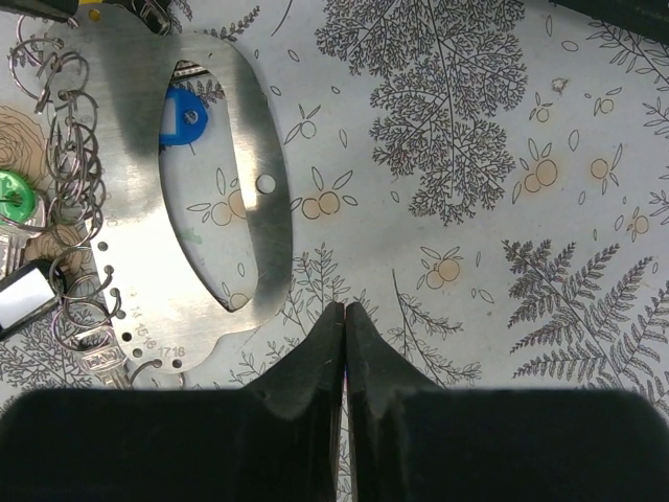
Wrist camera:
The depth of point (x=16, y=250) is 19.2 centimeters.
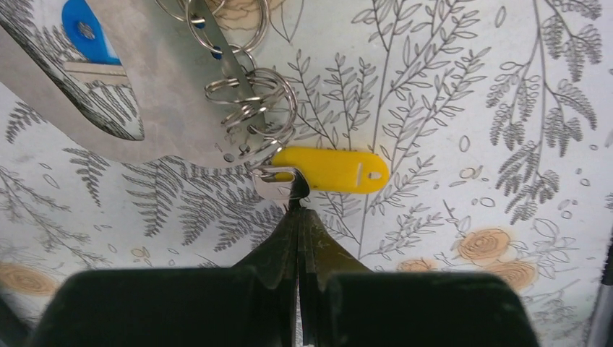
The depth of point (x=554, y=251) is 17.0 centimeters.
